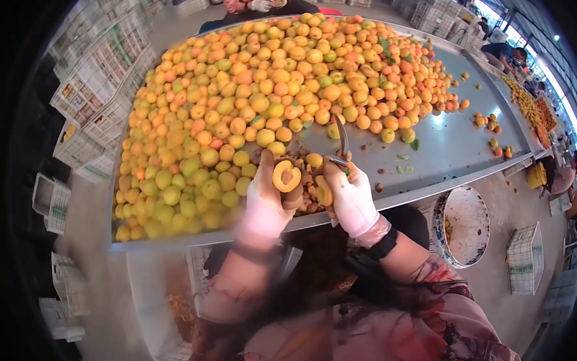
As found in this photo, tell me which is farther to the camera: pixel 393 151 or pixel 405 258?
pixel 393 151

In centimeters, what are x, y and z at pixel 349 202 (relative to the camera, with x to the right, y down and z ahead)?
(8.6, 3.0, 25.9)

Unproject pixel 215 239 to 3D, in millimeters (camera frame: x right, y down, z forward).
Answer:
(-166, 130, 395)

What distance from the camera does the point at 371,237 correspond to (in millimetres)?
258

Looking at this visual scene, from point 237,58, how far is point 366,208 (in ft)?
1.839

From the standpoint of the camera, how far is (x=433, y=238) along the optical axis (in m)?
0.493

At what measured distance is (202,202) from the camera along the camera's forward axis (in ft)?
1.306

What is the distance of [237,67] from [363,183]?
496 millimetres

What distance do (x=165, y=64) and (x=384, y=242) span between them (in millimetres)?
816

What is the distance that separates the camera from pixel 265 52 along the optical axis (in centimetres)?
48.3

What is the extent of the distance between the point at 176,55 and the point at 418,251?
869mm

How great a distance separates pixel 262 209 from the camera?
0.907 ft

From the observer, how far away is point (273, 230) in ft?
0.952

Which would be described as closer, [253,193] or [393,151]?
[253,193]

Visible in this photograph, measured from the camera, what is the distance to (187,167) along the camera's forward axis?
1.448 feet

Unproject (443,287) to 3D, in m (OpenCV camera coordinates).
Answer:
(0.241, 0.168, 0.193)

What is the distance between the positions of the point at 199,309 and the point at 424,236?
500 millimetres

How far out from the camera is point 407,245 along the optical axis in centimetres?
24.6

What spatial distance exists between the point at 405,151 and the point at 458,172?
0.228 metres

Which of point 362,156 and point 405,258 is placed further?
point 362,156

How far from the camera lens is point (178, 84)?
50.0 centimetres
